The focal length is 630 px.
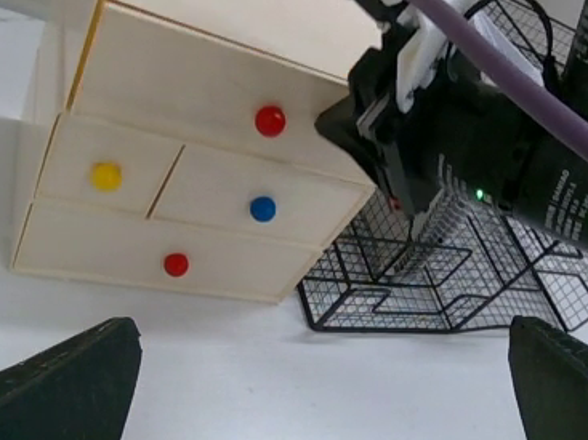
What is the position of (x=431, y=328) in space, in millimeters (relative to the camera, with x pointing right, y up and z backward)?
(147, -116, -654)

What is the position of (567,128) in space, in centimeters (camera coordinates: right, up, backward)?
(8.8, 2.9, -19.6)

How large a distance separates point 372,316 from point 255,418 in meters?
0.19

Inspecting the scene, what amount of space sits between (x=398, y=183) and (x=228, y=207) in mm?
179

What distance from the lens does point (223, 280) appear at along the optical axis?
0.53 metres

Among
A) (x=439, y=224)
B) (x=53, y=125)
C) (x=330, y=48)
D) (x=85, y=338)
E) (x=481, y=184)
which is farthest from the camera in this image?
(x=439, y=224)

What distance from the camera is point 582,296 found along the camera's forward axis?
86.5 cm

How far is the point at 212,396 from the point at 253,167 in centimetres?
18.1

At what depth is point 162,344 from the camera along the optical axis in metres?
0.49

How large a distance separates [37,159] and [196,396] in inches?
7.98

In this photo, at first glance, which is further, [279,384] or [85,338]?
[279,384]

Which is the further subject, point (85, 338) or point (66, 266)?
point (66, 266)

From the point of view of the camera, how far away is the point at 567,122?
19.7 centimetres

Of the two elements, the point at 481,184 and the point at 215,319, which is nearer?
the point at 481,184

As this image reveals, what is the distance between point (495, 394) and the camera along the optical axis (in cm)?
63.9

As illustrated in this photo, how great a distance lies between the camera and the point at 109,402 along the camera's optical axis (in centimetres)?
13.4

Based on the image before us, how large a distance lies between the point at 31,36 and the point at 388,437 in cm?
52.1

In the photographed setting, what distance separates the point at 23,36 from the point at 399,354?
1.600 ft

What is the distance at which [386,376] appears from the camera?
582 mm

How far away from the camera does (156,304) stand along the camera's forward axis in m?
0.51

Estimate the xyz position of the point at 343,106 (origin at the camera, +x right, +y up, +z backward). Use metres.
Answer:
(0.030, 0.067, -0.377)

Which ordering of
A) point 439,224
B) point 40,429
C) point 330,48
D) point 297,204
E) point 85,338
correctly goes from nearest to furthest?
point 40,429 < point 85,338 < point 330,48 < point 297,204 < point 439,224

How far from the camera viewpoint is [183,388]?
0.48 metres
